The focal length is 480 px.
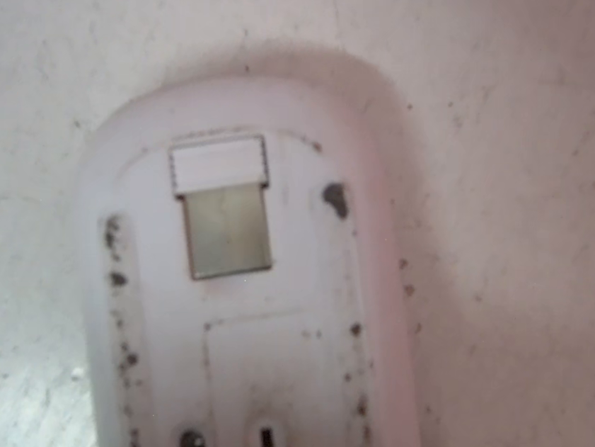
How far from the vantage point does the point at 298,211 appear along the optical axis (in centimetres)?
7.3

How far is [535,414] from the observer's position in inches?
3.82

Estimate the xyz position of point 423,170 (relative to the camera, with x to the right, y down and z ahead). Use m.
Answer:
(0.025, -0.010, 0.095)

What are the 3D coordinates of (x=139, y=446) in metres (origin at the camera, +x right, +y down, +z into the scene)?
(-0.024, 0.031, 0.070)

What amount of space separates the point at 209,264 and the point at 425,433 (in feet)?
0.191

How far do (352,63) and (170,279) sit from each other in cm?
5.3

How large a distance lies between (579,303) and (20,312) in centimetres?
11.3

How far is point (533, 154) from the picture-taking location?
0.095 metres

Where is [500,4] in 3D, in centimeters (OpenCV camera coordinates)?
(3.9, -4.0, 9.5)

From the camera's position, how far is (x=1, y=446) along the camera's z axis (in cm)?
9.6

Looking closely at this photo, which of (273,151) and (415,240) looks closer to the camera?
(273,151)

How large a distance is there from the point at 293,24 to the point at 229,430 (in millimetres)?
70

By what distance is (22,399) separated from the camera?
0.313 ft

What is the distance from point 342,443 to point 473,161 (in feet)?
0.185

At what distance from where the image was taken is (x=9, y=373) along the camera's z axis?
0.095 m

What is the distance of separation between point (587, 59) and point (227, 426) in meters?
0.092

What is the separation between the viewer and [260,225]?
72mm

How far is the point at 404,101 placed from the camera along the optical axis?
9.5 centimetres

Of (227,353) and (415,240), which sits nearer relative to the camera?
(227,353)

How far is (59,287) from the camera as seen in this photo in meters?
0.095
